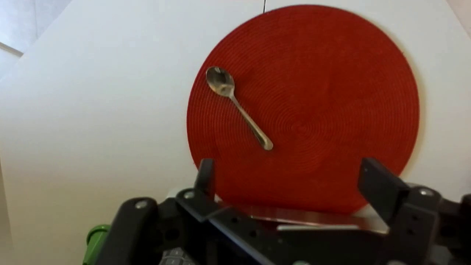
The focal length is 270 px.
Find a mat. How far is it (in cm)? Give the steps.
Pixel: (303, 110)
Opposite edges: (189, 96), (419, 119)
Apparent size = sqrt((419 - 189)^2 + (119 - 96)^2) = 231 px
Physical size ≈ 36.7 cm
Distance = focal length * physical size / apparent size = 270 * 36.7 / 231 = 42.9 cm
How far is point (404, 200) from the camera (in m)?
0.117
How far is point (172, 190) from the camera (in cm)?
48.1
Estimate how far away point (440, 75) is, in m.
0.409
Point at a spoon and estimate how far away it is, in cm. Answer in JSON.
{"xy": [241, 110], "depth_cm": 43.6}
